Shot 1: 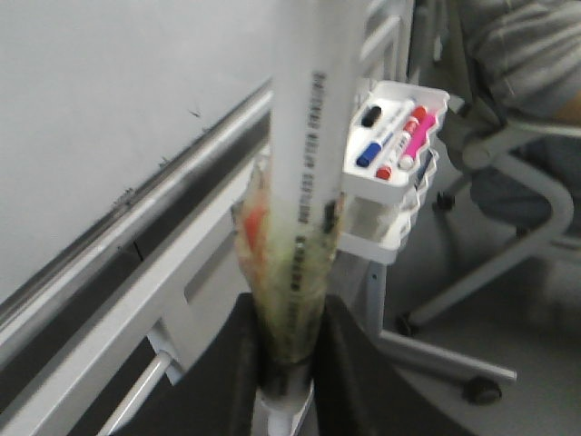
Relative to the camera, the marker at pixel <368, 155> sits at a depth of 46.8 cm.
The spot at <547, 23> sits 55.7 cm from the camera.
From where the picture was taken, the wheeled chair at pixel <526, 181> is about 72.4 cm away.
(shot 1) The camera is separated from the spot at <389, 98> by 56.6 cm.
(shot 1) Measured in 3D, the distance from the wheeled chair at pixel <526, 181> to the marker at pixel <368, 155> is 39.1 cm.
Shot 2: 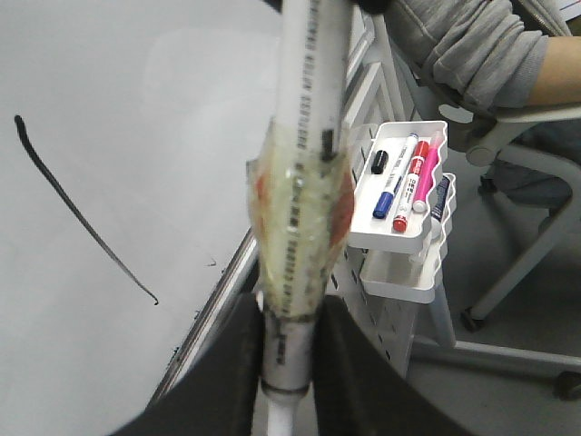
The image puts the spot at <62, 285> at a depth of 19.2 cm.
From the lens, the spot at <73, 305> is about 19.6 cm away.
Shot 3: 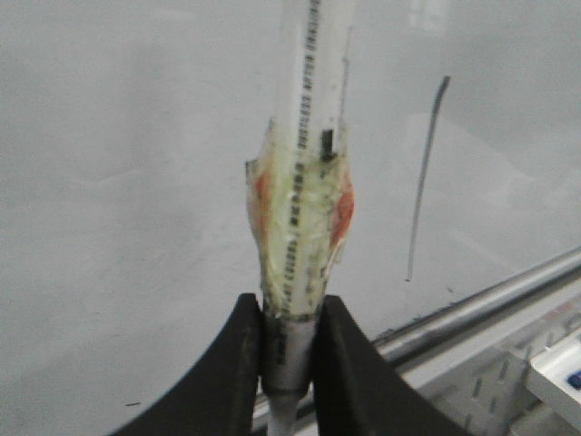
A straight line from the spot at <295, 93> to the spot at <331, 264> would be 4.0 cm long.
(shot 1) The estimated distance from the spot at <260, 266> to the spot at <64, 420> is 14.9 cm.
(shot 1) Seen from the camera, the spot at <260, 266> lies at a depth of 9.3 cm.
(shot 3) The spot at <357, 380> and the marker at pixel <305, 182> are 4.0 cm apart.
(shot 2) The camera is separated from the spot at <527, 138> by 71.7 cm.
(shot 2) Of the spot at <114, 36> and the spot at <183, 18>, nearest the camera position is the spot at <114, 36>.
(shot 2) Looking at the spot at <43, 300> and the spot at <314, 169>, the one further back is the spot at <43, 300>.
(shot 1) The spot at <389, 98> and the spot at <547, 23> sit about 21.2 cm from each other.
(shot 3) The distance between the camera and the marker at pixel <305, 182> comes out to 9.5 cm.
